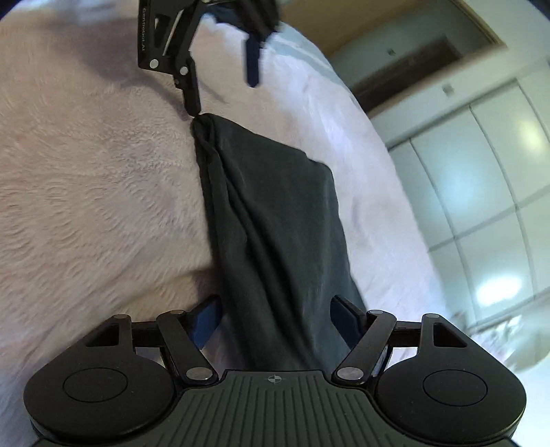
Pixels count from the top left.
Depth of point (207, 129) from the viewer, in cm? 19.4 cm from the camera.
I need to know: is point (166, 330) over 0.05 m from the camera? Yes
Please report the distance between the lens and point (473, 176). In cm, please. Roughly 140.5 cm from the viewpoint.
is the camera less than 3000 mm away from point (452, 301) Yes
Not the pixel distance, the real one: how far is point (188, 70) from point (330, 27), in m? Somewhere around 1.988 m.
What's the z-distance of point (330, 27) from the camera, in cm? 141.5 cm.
